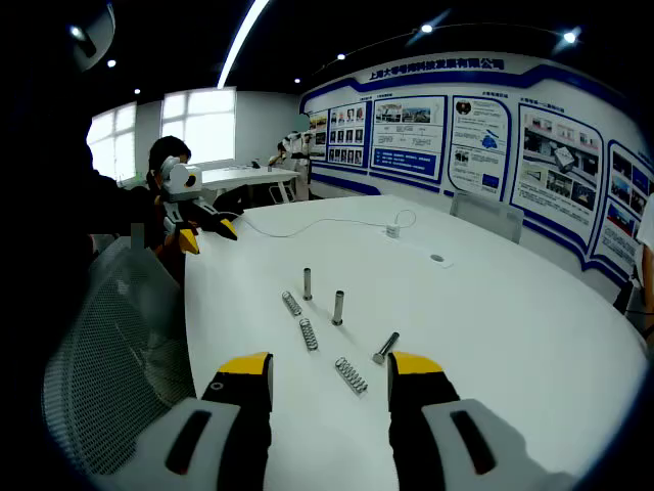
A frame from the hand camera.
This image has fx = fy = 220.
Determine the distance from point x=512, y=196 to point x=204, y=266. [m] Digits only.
2.25
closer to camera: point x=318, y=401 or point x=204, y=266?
point x=318, y=401
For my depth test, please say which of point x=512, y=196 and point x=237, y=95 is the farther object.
point x=237, y=95
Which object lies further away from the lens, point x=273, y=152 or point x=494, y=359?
point x=273, y=152
